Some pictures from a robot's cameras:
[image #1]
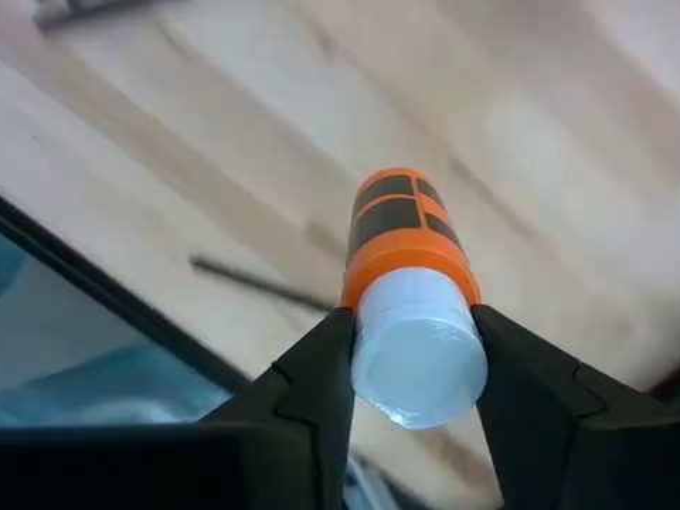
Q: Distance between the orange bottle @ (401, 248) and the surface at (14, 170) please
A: 26.4 cm.
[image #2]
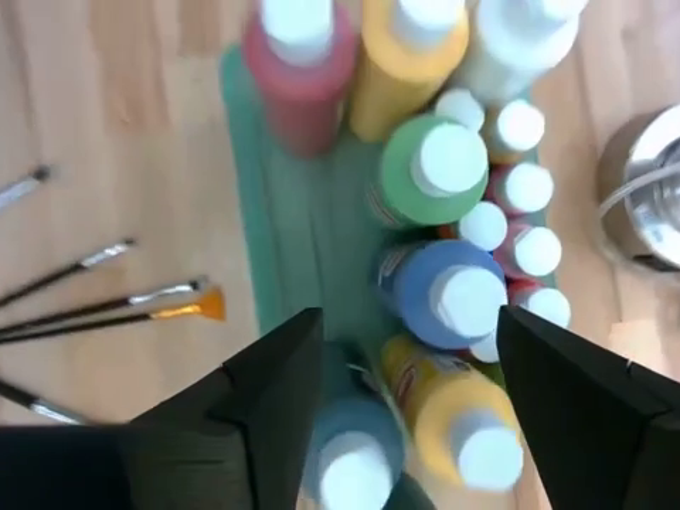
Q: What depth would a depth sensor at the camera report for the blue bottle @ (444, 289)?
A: 17.7 cm.
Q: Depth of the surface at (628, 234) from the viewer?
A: 32.5 cm.
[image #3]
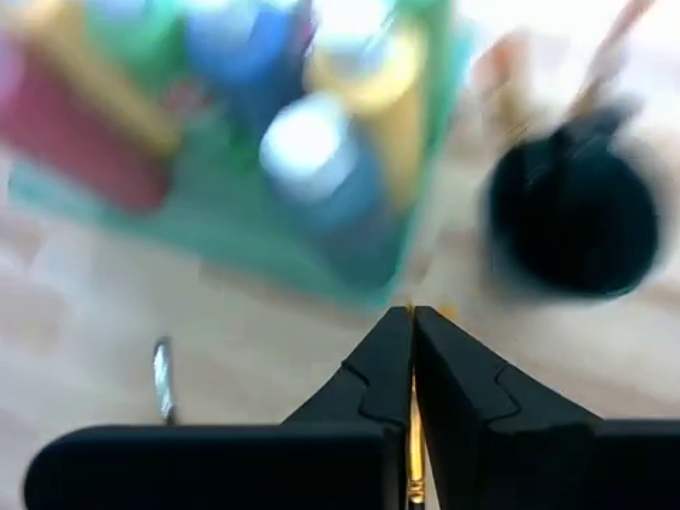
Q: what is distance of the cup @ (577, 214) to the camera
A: 18.5 cm.
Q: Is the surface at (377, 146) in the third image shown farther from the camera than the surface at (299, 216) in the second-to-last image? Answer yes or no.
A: No.
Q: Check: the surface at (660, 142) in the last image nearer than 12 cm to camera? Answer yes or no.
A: No.
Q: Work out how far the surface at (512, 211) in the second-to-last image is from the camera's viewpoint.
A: 24.7 cm.
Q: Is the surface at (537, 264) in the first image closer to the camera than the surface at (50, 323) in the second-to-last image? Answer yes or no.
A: Yes.
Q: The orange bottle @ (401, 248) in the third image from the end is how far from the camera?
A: 10.4 cm.
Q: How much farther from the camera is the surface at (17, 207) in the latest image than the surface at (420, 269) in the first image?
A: 28.5 cm.
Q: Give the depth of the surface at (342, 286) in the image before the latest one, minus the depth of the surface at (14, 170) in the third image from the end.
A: 6.9 cm.
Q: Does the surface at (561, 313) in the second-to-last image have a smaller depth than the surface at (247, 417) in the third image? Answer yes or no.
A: Yes.
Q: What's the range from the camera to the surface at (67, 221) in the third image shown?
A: 37.2 cm.
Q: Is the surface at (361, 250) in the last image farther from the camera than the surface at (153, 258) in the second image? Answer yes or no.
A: No.
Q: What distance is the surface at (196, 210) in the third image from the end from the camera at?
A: 26.7 cm.
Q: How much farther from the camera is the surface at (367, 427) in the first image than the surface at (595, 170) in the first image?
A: 7.1 cm.
